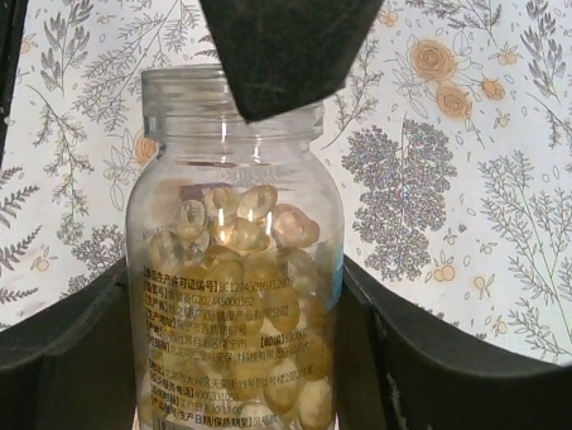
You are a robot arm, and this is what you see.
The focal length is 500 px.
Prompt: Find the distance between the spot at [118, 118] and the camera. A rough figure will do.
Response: Somewhere near 36 centimetres.

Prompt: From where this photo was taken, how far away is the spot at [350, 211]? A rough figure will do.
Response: 37 centimetres, roughly.

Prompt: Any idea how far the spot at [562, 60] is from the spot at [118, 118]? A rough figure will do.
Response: About 38 centimetres.

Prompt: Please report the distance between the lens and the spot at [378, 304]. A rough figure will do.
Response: Approximately 10 centimetres.

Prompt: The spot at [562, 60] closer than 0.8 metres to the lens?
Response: Yes

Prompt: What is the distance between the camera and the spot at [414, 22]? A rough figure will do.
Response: I'd estimate 43 centimetres.

